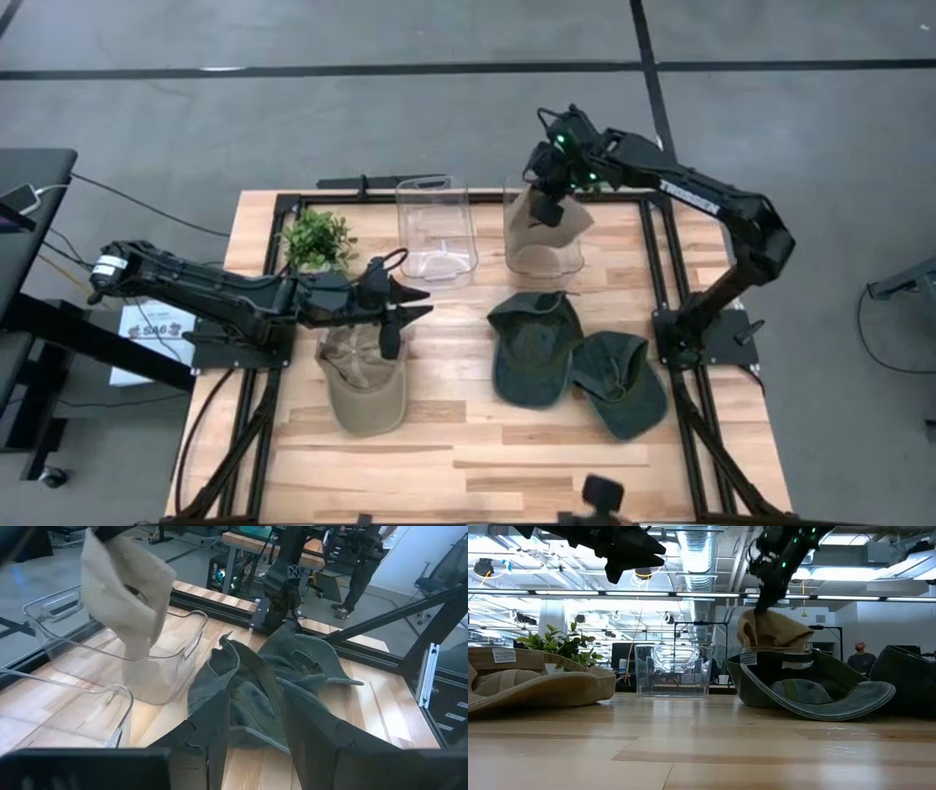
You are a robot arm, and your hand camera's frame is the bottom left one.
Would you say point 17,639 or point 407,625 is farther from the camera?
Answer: point 407,625
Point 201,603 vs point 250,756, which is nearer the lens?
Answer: point 250,756
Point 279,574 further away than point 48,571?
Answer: nope
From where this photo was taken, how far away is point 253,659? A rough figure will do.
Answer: 46cm
